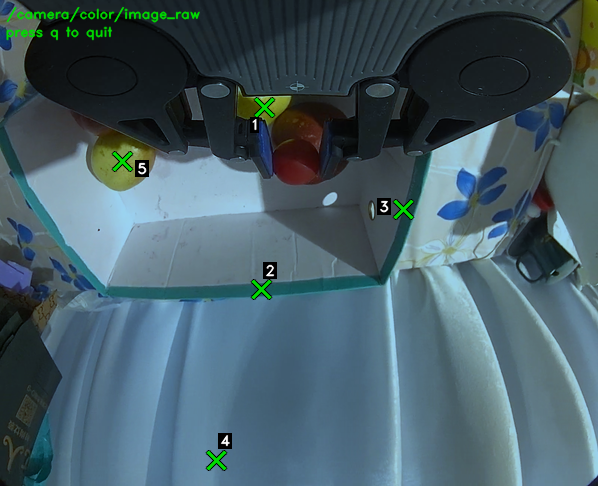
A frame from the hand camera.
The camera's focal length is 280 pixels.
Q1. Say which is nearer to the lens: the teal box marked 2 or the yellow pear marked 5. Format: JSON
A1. {"value": "yellow pear"}

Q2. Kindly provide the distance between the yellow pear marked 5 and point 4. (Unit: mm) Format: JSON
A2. {"value_mm": 359}

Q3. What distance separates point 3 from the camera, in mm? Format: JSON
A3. {"value_mm": 187}

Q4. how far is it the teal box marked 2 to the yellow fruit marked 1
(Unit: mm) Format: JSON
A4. {"value_mm": 150}

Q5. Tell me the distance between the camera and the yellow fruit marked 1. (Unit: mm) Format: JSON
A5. {"value_mm": 168}

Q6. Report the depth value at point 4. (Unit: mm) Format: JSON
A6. {"value_mm": 266}

